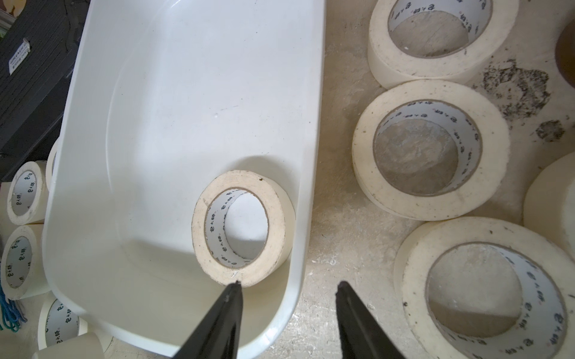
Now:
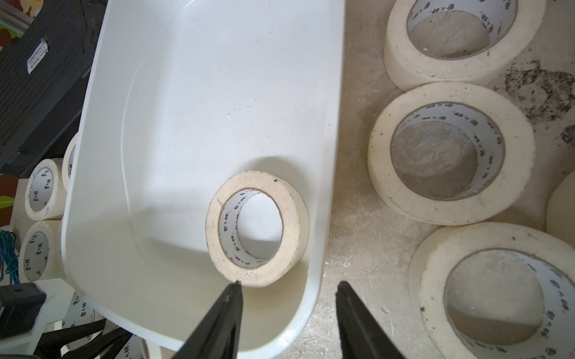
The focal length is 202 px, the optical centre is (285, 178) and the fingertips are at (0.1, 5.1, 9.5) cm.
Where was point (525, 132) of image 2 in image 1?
[500, 128]
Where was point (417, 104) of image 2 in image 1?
[398, 102]
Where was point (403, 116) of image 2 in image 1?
[385, 114]
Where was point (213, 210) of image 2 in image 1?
[199, 210]
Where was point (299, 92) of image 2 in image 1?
[285, 92]
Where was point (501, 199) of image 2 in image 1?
[479, 193]
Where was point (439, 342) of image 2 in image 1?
[421, 336]
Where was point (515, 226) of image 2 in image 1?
[492, 220]
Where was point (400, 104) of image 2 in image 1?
[382, 102]
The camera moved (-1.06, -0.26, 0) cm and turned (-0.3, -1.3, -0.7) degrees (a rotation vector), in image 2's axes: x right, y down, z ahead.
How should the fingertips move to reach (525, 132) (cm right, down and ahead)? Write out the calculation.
In image 1: (500, 128)
Lens distortion: small
Corrected for the turn = (500, 128) rotated by (0.3, 1.3, 0.7) degrees = (511, 128)
Disparity in x = 511 - 525 = -14 px
Pixels from centre = 511 - 285 = 226 px
Depth = (focal length · move right - pixels from centre · move ahead) / disparity = (202 · (-1.06) - 226 · 0) / (-14) = (-214.12 - 0) / (-14) = -214.12 / (-14) = 15.3 cm
Right of the camera ≈ 18.2 cm
Down from the camera ≈ -3.3 cm
Offset = (right, down, depth) - fingertips = (18.2, -3.3, 15.3) - (0.1, 5.1, 9.5) = (18.1, -8.4, 5.8) cm
Between the fingers? no
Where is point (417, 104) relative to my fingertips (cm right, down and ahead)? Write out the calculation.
In image 1: (398, 102)
Lens distortion: small
Corrected for the turn = (398, 102) rotated by (0.3, 1.3, 0.7) degrees = (405, 101)
Disparity in x = 405 - 417 = -12 px
Pixels from centre = 405 - 285 = 120 px
Depth = (focal length · move right - pixels from centre · move ahead) / disparity = (202 · (-1.06) - 120 · 0) / (-12) = (-214.12 - 0) / (-12) = -214.12 / (-12) = 17.8 cm
Right of the camera ≈ 11.6 cm
Down from the camera ≈ -6.1 cm
Offset = (right, down, depth) - fingertips = (11.6, -6.1, 17.8) - (0.1, 5.1, 9.5) = (11.5, -11.2, 8.3) cm
Between the fingers? no
